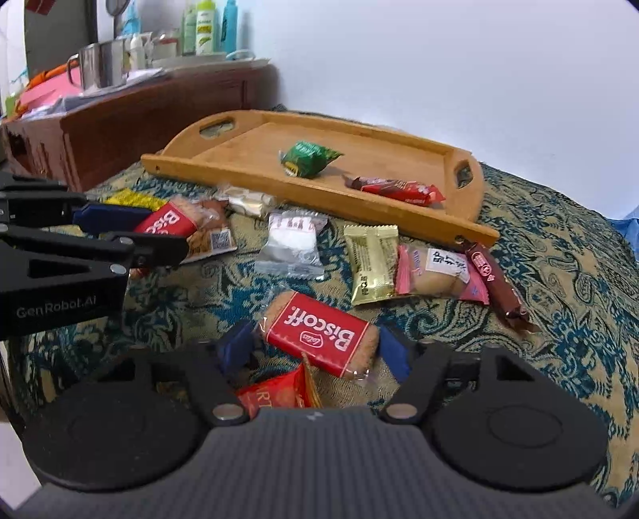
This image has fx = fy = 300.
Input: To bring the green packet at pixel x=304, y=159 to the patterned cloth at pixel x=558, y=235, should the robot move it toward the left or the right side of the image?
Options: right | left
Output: right
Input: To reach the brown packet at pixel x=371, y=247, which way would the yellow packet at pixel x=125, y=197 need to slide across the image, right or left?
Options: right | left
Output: right
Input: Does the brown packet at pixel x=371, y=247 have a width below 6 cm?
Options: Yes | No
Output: Yes
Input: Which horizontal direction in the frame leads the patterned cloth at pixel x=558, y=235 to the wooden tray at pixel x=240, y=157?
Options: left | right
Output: left
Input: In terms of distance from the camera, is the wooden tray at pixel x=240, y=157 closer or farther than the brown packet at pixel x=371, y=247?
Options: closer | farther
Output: farther
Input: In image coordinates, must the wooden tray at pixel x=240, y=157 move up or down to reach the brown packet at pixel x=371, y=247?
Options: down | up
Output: down
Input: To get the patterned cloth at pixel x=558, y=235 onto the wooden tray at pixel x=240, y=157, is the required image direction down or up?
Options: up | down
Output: up
